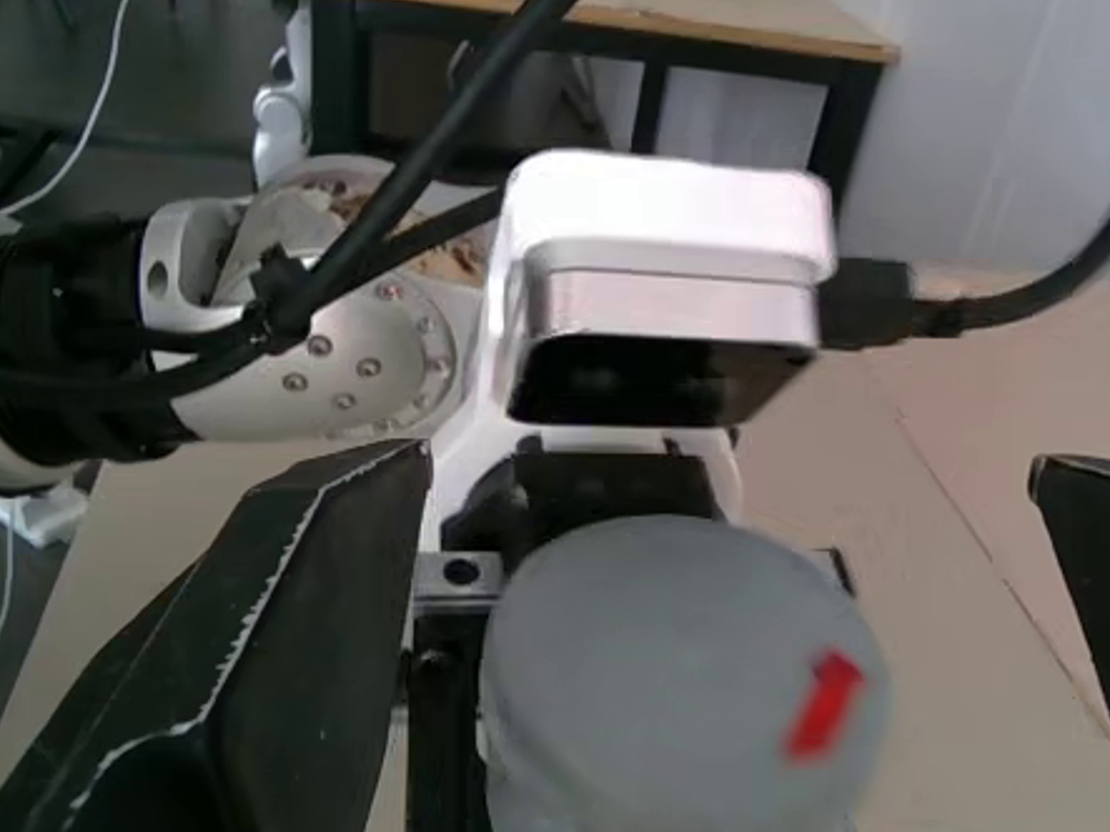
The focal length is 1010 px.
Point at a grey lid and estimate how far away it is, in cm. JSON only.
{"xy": [657, 642], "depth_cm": 11.5}
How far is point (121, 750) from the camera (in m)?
0.057
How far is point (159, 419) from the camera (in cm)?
24.6
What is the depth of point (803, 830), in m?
0.100
